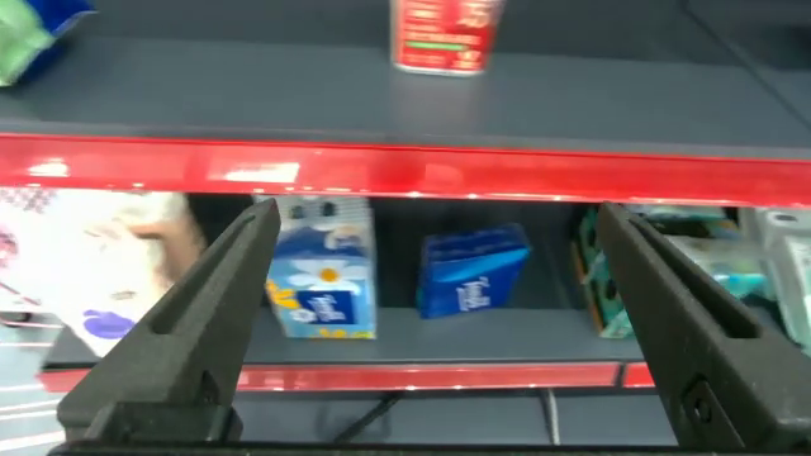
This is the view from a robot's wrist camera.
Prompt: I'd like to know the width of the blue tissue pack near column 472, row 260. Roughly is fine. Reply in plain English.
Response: The blue tissue pack near column 472, row 260 is roughly 146 mm across.

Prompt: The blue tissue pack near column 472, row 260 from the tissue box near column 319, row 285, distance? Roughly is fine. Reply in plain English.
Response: The blue tissue pack near column 472, row 260 and the tissue box near column 319, row 285 sit about 201 mm from each other.

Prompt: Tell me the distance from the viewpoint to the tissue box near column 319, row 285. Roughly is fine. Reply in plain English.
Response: The distance between the lens and the tissue box near column 319, row 285 is 521 mm.

